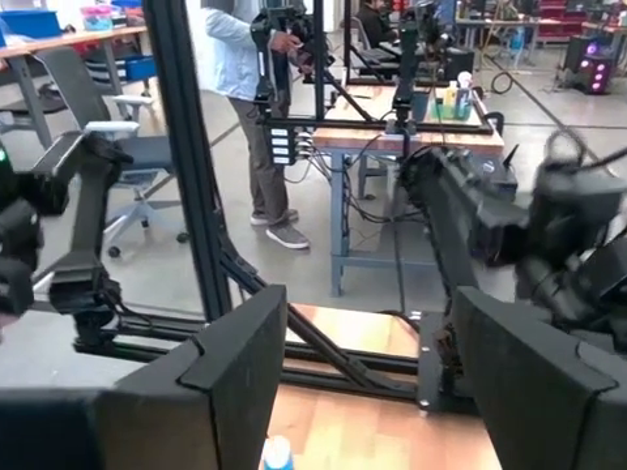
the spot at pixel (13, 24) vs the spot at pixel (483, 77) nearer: spot at pixel (13, 24)
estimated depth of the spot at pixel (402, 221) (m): 2.37
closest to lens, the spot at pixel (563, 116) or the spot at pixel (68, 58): spot at pixel (68, 58)
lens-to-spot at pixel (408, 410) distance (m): 0.62
